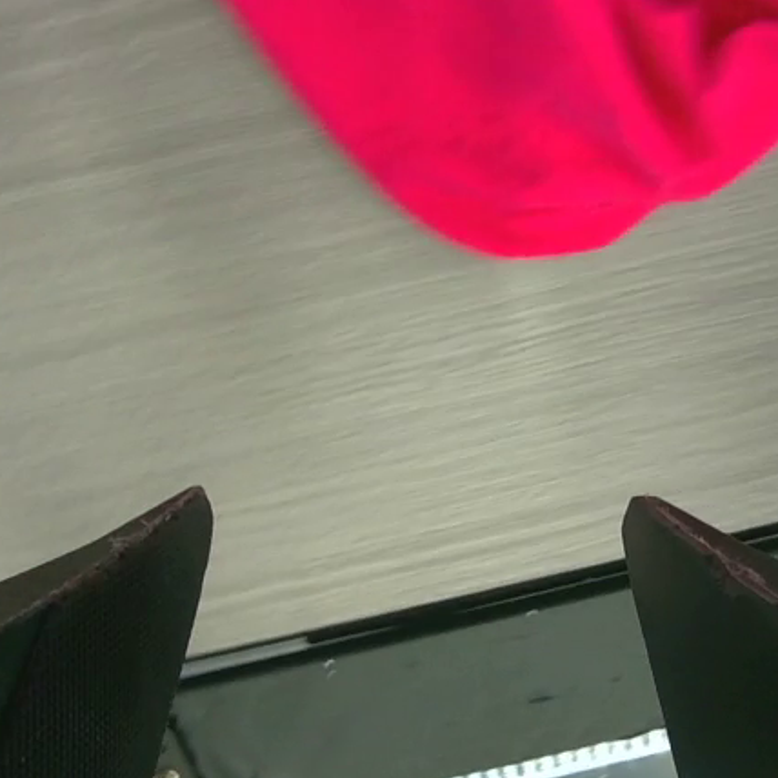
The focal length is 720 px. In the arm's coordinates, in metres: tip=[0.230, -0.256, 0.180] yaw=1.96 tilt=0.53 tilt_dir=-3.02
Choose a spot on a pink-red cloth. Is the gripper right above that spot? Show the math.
Pink-red cloth: pixel (529, 119)
Going straight down, the gripper lands at: (367, 330)
Offset right in the image ≈ 0.054 m
Offset up in the image ≈ 0.081 m
Image right, in the arm's axes = (cos(yaw), sin(yaw)) = (cos(1.96), sin(1.96)) = (-0.379, 0.925)
Image up, in the arm's axes = (-sin(yaw), cos(yaw)) = (-0.925, -0.379)
Move = offset right × image right + offset up × image up = 0.054 × (-0.379, 0.925) + 0.081 × (-0.925, -0.379) = (-0.095, 0.019) m
Goal = tip + move = (0.230, -0.256) + (-0.095, 0.019) = (0.135, -0.237) m
Distance to move = √((-0.095)² + 0.019²) = 0.097 m
Lined up (within 0.02 m)? 0.097 ≥ 0.02, so no
